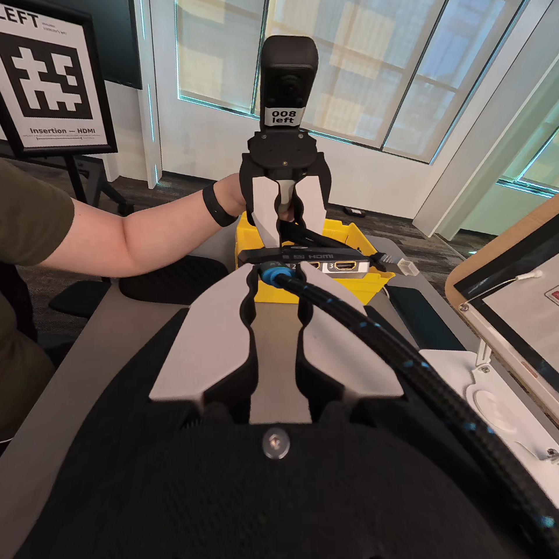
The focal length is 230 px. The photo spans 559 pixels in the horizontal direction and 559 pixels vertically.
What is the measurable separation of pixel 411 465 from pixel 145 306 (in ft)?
1.41

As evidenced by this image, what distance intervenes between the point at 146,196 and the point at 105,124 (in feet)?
5.47

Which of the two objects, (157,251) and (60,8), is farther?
(60,8)

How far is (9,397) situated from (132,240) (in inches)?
9.56

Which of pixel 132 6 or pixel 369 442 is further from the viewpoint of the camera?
pixel 132 6

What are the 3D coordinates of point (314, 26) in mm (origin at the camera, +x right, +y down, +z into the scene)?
(307, -2229, 2067)

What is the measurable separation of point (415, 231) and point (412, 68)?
1.76 meters

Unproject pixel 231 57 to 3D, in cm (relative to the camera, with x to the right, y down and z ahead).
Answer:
(-43.6, -201.2, 212.3)

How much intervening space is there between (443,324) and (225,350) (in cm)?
60.8

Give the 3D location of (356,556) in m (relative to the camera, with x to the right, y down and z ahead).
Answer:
(0.012, 0.044, 0.037)

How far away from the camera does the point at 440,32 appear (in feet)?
7.22

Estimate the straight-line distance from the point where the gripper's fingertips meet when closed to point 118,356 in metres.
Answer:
0.30

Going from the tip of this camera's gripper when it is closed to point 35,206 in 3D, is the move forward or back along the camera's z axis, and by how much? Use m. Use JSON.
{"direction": "forward", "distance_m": 0.133}

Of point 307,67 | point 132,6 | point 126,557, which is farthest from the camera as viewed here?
point 132,6

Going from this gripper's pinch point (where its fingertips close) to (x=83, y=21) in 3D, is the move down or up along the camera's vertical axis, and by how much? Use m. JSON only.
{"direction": "up", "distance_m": 0.614}

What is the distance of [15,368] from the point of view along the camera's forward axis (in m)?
0.30

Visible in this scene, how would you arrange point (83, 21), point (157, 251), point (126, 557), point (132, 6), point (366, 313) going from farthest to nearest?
point (132, 6)
point (83, 21)
point (157, 251)
point (366, 313)
point (126, 557)

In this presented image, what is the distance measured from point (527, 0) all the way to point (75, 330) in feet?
14.09

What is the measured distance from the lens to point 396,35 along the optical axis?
7.130 feet

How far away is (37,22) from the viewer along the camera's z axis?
0.51m

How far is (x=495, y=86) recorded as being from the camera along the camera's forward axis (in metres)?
2.47

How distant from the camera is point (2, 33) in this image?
486mm

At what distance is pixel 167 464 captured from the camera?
0.05 metres

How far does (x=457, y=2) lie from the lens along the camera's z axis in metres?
2.09

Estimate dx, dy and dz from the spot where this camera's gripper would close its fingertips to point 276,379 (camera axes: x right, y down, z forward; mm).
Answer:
(-3, 155, 203)

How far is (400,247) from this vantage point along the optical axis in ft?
8.78

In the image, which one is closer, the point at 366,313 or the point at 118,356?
the point at 366,313
